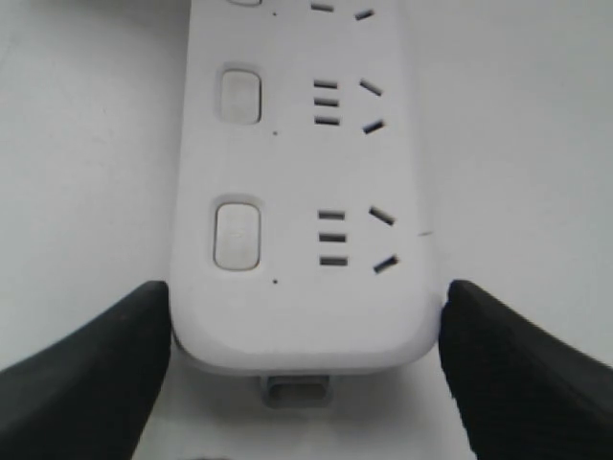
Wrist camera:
What up/down adjustment of the end effector, in its own frame, centers it on the strip at (x=306, y=192)? In m, please.
0.036 meters up.
How far must I push the gripper forward so the fingertips line up with the strip at (x=306, y=192)? In m, please.
Approx. 0.007 meters.
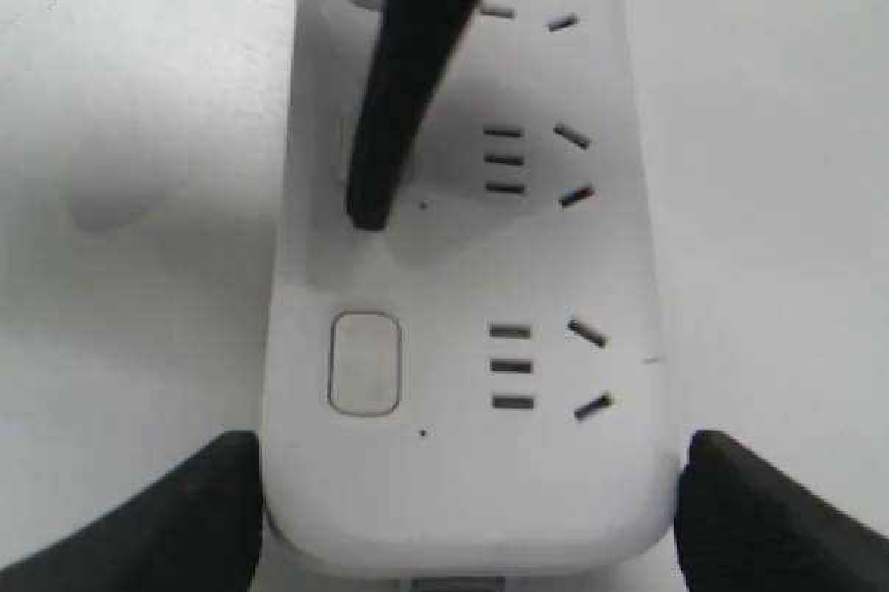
What up/down adjustment of the end effector, in its own frame, centers it on the end switch at (x=364, y=364)? In m, please.
0.025 meters up.
